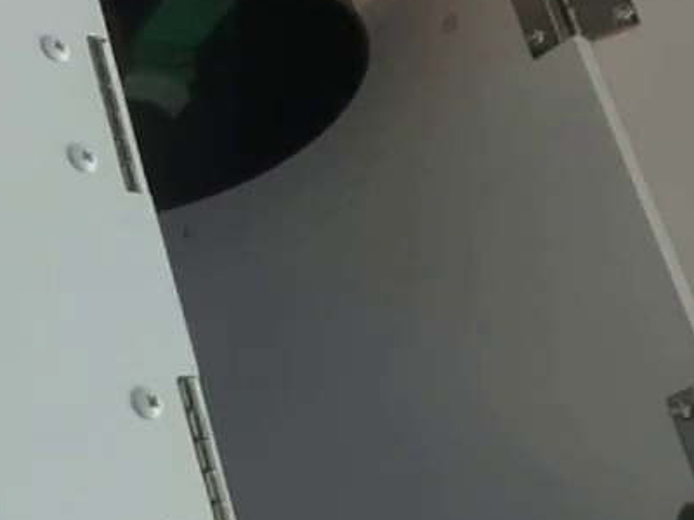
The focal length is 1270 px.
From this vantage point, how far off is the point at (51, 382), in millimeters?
roughly 271 mm
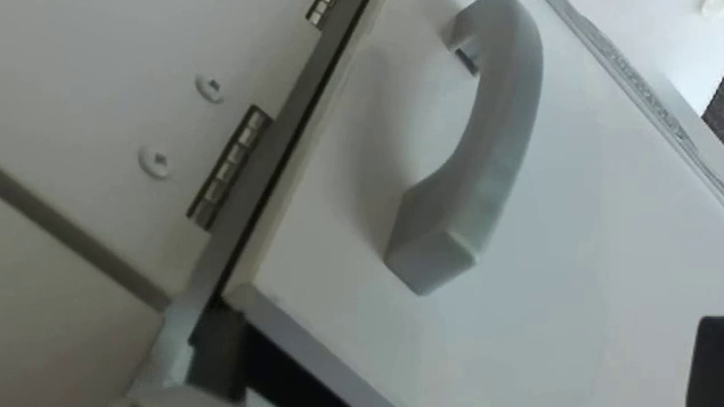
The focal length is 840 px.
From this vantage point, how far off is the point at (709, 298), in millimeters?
roughly 321 mm
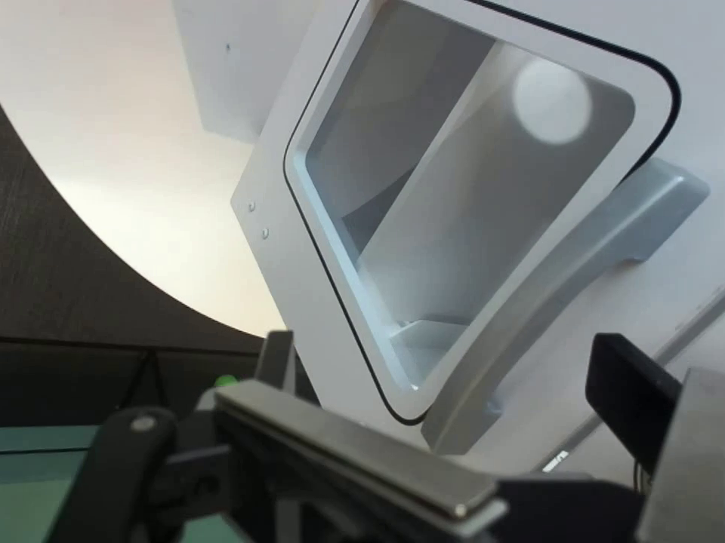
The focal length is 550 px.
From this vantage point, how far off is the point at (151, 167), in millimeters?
roughly 441 mm
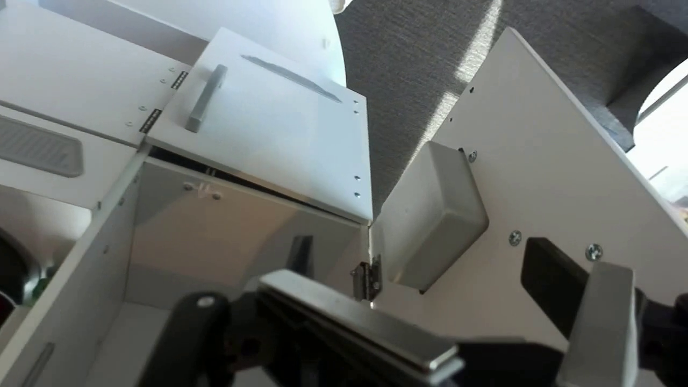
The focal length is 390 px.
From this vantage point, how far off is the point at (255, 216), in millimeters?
roughly 449 mm
